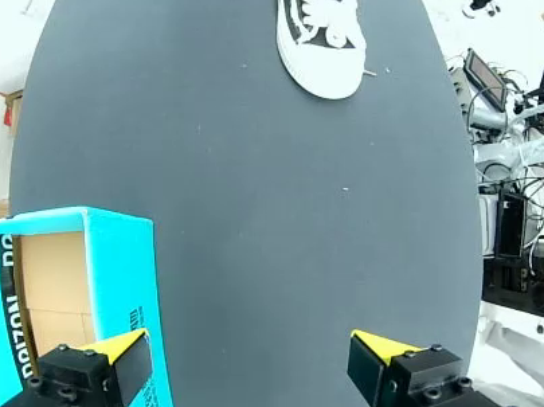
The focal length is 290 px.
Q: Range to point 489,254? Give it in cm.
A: 84.8 cm
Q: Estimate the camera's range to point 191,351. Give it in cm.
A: 29.1 cm
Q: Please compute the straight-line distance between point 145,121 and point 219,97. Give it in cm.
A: 9.4 cm
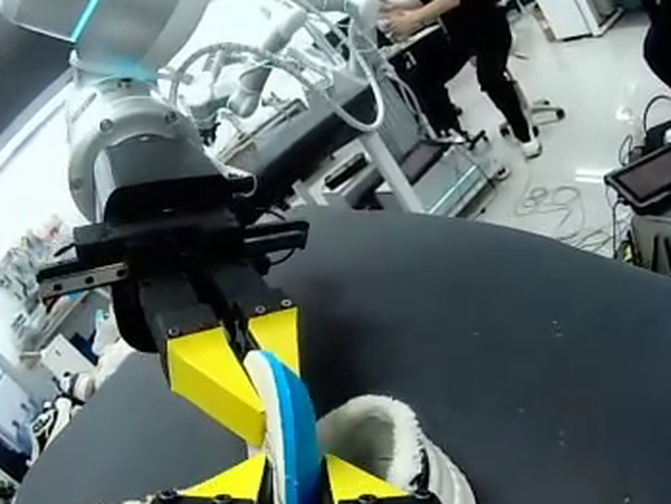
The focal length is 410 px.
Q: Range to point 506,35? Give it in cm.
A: 174.0 cm
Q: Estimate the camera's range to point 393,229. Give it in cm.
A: 34.6 cm
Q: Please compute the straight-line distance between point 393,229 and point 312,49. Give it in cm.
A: 176.6 cm
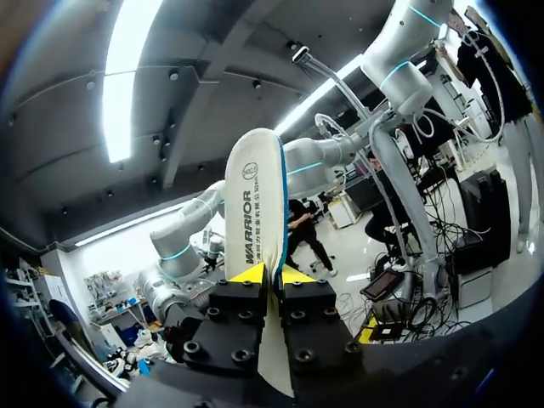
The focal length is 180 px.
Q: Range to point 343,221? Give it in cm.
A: 387.7 cm
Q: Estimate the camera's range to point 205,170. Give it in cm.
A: 498.4 cm
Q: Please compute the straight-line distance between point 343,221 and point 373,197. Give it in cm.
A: 303.6 cm
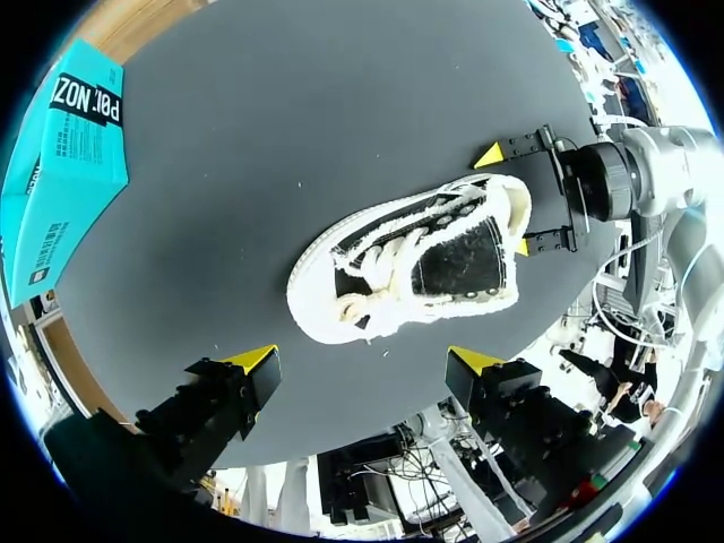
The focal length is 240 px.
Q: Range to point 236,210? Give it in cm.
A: 20.1 cm
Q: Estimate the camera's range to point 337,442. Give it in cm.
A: 28.2 cm
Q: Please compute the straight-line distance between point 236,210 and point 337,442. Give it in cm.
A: 33.6 cm
